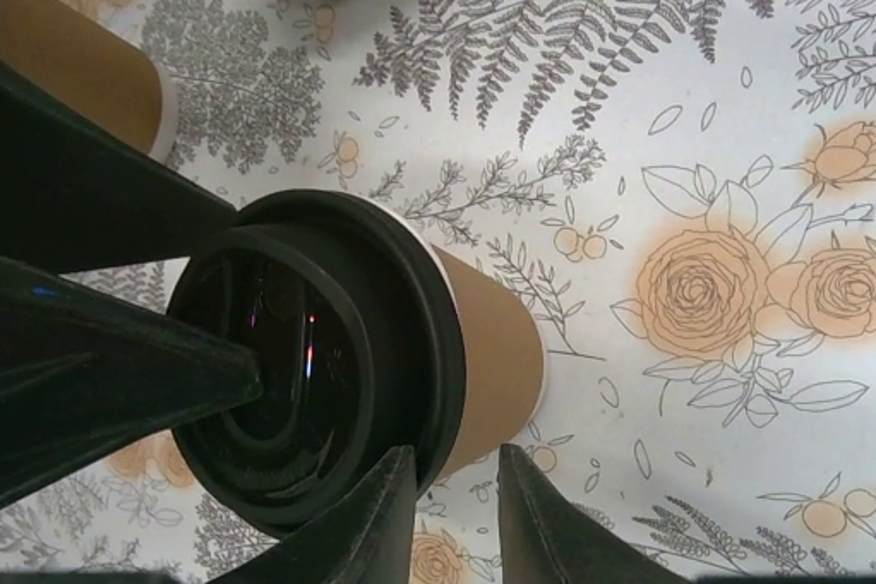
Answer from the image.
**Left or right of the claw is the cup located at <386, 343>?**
left

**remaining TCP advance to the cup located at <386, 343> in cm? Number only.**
1.6

